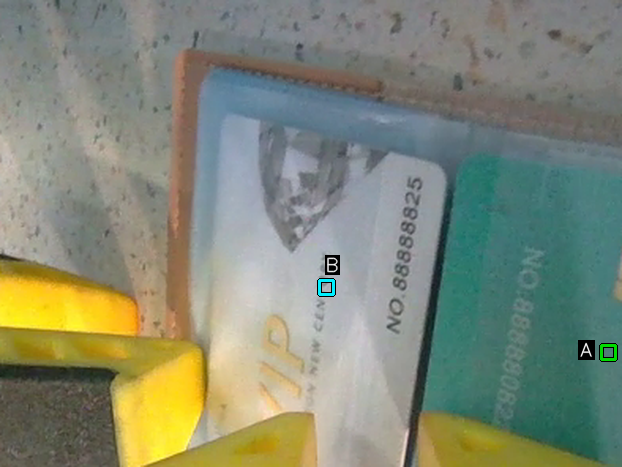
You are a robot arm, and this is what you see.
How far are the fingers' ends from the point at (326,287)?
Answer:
2.8 centimeters
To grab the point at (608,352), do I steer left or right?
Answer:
right
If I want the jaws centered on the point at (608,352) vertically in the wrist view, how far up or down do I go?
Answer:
up: 2.1 centimeters
